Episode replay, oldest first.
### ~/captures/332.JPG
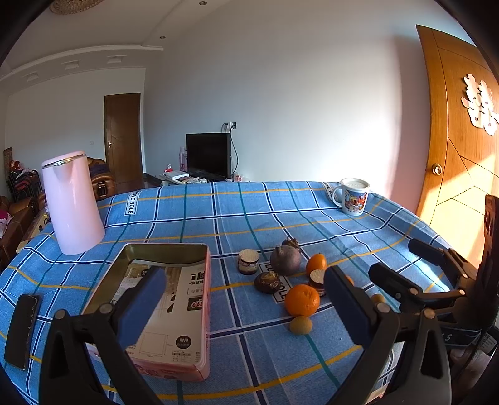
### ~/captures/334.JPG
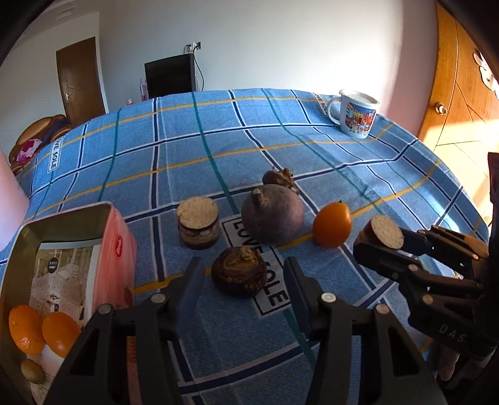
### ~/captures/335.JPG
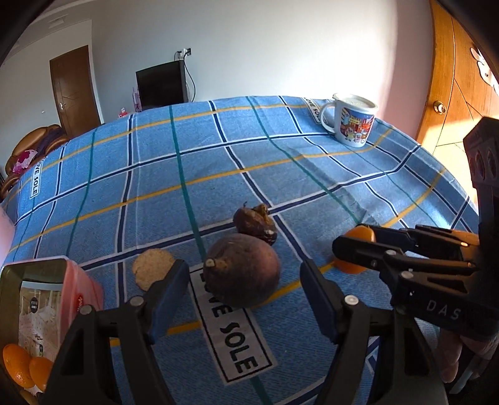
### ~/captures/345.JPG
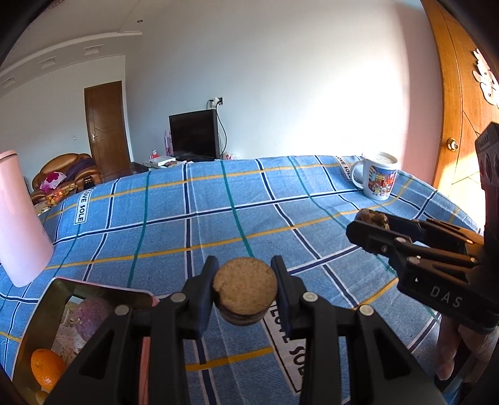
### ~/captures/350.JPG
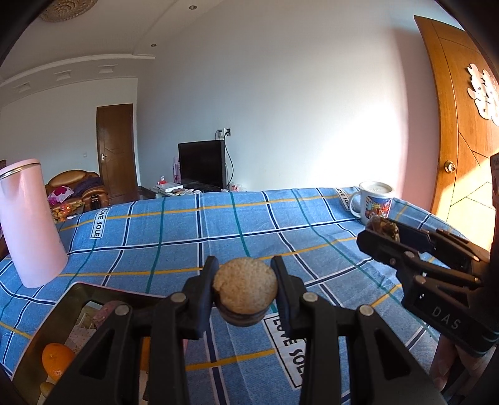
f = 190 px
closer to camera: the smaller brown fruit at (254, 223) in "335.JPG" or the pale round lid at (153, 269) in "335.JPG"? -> The pale round lid
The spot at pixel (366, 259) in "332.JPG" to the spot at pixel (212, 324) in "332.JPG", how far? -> About 30.7 cm
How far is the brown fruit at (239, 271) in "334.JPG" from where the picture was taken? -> About 11.6 cm
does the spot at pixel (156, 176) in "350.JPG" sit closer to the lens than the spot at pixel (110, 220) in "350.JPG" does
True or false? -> False
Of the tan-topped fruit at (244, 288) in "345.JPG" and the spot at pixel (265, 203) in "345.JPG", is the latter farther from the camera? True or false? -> True
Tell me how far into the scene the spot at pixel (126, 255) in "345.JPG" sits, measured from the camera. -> About 22.7 cm
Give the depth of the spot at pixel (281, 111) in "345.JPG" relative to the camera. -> About 117.9 cm
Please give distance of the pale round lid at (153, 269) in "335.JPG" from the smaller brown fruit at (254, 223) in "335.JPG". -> About 7.9 cm
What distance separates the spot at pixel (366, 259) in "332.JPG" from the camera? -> About 31.5 cm
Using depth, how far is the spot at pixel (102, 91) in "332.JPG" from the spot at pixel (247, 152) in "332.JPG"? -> About 364.5 cm
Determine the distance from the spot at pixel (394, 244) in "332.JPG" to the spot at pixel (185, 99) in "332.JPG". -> About 272.0 cm
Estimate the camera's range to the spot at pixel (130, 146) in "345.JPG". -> About 350.7 cm
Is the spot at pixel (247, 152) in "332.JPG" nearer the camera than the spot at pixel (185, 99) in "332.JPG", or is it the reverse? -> The spot at pixel (247, 152) in "332.JPG"
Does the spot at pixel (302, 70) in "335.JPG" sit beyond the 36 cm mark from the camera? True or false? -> True
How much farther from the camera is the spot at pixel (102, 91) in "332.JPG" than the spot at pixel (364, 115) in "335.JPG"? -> 226.4 cm
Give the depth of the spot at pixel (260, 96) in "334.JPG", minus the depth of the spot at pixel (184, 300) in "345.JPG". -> 27.2 cm
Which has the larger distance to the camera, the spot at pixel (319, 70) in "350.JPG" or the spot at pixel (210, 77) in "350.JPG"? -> The spot at pixel (210, 77) in "350.JPG"
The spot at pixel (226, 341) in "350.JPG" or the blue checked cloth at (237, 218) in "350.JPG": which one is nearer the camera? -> The spot at pixel (226, 341) in "350.JPG"
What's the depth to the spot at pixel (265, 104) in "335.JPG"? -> About 33.7 cm
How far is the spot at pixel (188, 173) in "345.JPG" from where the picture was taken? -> About 35.6 cm
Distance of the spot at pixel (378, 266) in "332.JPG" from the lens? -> About 12.1 cm
